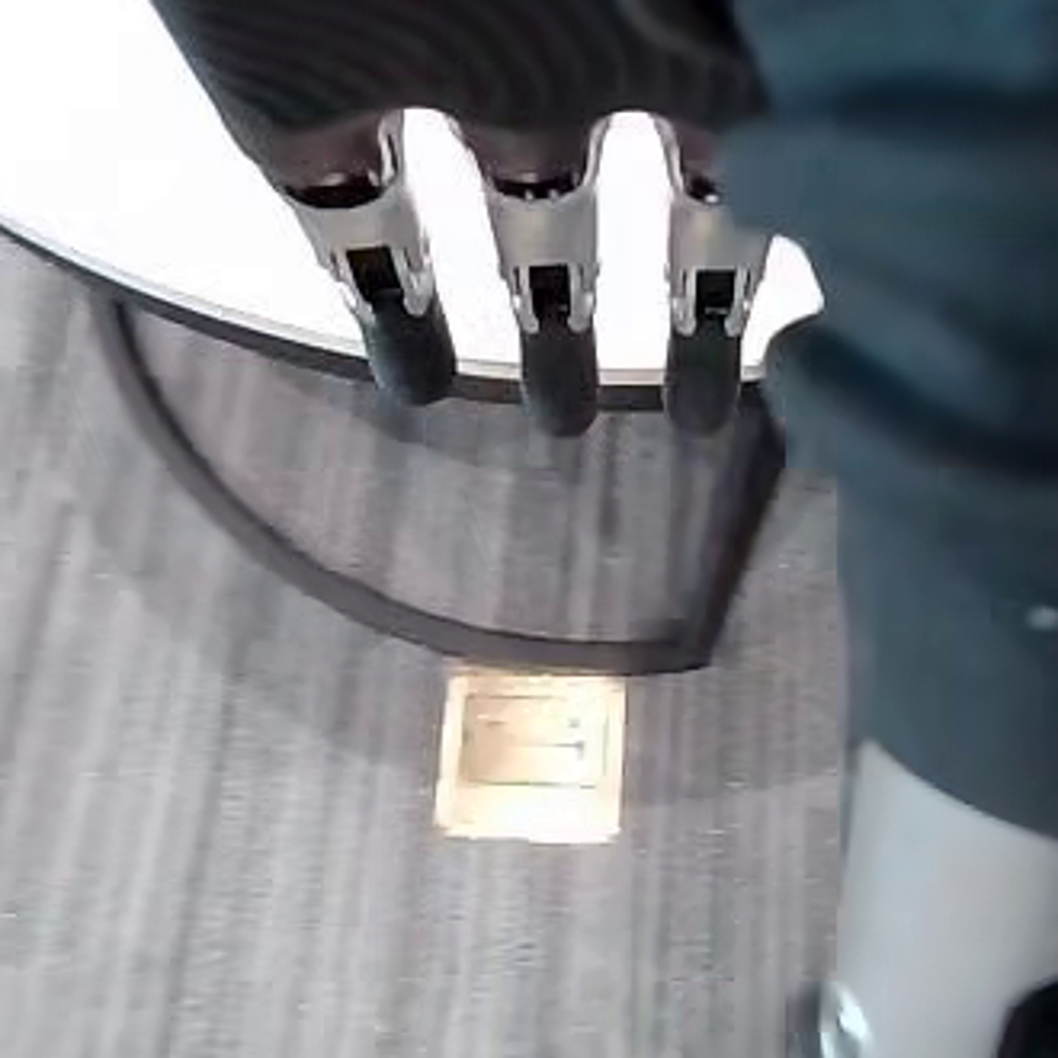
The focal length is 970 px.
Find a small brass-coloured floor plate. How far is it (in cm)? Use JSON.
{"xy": [530, 751], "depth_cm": 67.4}
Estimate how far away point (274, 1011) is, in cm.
62.6
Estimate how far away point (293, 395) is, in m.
0.739
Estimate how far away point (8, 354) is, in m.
0.743
